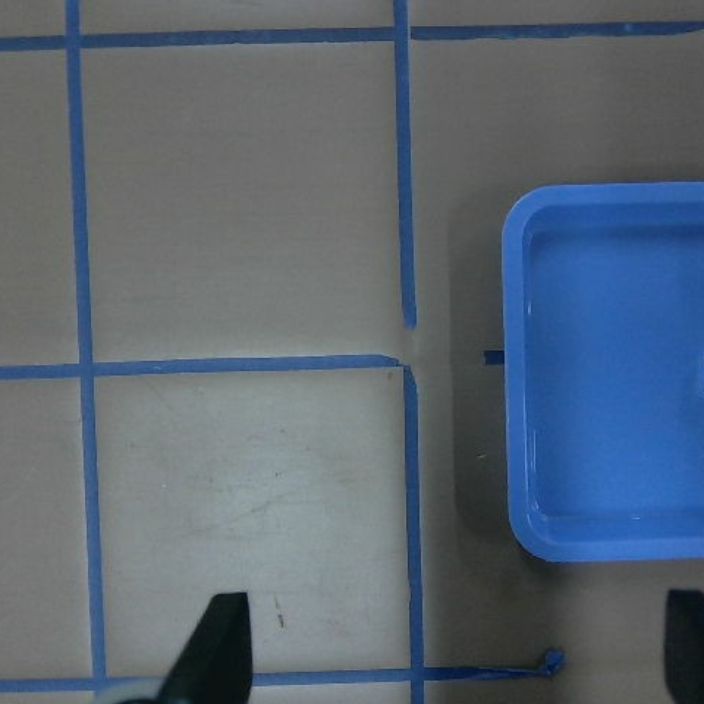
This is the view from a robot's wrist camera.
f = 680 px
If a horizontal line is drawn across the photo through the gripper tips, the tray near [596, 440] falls above it.
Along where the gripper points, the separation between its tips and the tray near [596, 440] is 348 millimetres.
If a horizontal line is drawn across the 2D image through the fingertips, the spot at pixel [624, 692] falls below it.
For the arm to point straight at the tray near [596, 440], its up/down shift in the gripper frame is 46 millimetres down.
